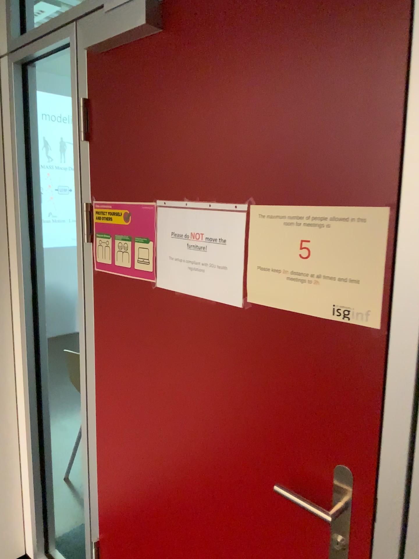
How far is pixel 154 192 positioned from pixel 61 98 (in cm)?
92

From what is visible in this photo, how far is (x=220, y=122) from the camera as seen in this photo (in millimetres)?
1021

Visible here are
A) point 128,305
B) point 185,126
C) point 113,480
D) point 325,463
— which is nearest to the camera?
point 325,463

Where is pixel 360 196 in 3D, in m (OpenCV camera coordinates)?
(0.26, -0.13, 0.81)

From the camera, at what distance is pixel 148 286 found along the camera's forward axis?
1249 millimetres

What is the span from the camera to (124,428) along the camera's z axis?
1.40 m

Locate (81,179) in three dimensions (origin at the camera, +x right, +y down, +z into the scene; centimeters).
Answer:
(-39, -29, 143)

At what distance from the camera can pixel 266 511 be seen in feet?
3.39

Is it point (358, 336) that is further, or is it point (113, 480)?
point (113, 480)

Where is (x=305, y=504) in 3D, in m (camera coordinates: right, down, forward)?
(0.20, 0.47, 0.94)

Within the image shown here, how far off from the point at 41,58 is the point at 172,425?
1421 mm

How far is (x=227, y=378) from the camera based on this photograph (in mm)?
1080

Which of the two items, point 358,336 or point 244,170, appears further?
point 244,170

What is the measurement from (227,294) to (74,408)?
1.43m

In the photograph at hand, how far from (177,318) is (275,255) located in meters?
0.36

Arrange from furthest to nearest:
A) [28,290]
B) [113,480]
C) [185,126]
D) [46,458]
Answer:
[46,458], [28,290], [113,480], [185,126]

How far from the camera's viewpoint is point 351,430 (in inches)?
34.3

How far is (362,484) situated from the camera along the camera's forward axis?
0.86 m

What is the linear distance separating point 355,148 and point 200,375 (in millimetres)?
638

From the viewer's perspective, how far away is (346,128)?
815 millimetres

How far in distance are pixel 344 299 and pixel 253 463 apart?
46cm

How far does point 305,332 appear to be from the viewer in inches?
36.1

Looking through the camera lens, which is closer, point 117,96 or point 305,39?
point 305,39
